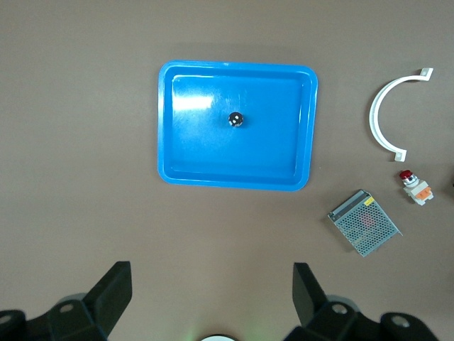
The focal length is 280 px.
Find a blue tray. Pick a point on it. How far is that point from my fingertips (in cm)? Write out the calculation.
Where the fingertips would meet: at (211, 277), depth ≈ 16.4 cm
Blue tray: at (260, 154), depth ≈ 62.8 cm
Ahead = object depth − fingertip depth = 62.8 − 16.4 = 46.4 cm
Right of the fingertips ≈ 8.2 cm
Down from the fingertips ≈ -10.6 cm
Total distance = √(ahead² + right² + down²) = √(46.4² + 8.2² + (-10.6)²) = 48.3 cm
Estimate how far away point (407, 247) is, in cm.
65.1
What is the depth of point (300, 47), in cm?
58.4
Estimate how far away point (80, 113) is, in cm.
62.8
